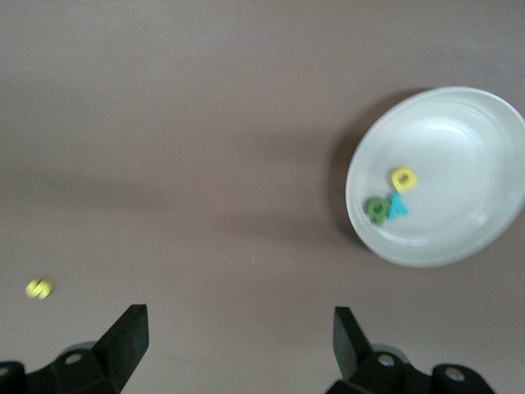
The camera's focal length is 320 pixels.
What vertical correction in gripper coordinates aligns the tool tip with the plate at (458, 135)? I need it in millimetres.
Go 106 millimetres up.
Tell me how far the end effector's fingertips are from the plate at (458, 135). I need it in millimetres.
I estimate 303 millimetres.
